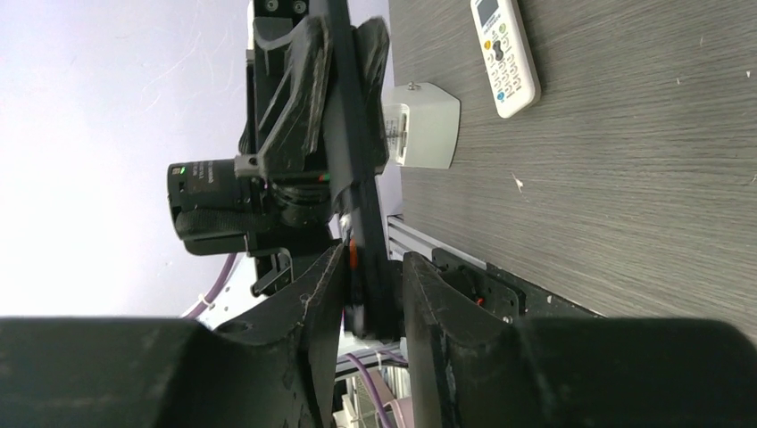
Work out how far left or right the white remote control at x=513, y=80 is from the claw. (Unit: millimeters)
120 millimeters right
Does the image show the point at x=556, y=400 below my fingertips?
yes
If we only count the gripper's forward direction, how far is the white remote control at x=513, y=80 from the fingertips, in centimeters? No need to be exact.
roughly 23 centimeters
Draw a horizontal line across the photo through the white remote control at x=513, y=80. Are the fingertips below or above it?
below
